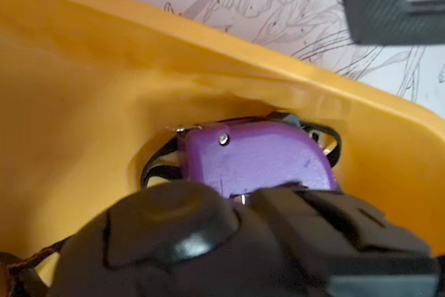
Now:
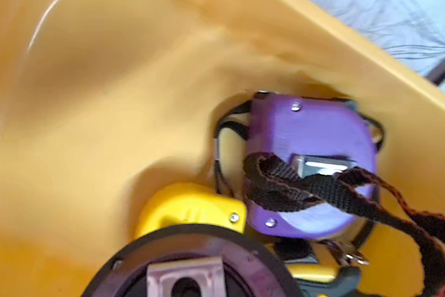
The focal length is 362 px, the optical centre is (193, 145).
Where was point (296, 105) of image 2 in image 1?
[224, 137]
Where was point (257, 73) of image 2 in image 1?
[179, 101]
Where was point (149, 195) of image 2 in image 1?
hidden
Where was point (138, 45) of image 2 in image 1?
[26, 103]
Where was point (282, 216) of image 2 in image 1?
hidden
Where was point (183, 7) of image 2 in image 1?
[68, 48]
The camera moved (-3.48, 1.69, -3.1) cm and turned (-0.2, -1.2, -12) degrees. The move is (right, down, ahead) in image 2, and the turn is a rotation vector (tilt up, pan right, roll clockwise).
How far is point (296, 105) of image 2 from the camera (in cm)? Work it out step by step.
Same point in image 1: (224, 137)
Lens distortion: small
Without the rotation = (224, 137) rotated by (0.2, 1.2, 12) degrees = (233, 143)
Disparity in x = 233 - 296 = -63 px
Pixels from centre = 233 - 193 = 40 px
Depth = (focal length * move right - pixels from centre * move ahead) / disparity = (362 * (-3.48) - 40 * (-3.1)) / (-63) = (-1259.76 - (-124)) / (-63) = -1135.76 / (-63) = 18.0 cm
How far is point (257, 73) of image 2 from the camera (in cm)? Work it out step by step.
Same point in image 1: (179, 101)
Lens distortion: small, but non-square pixels can throw off triangulation
Estimated depth ≈ 19.8 cm
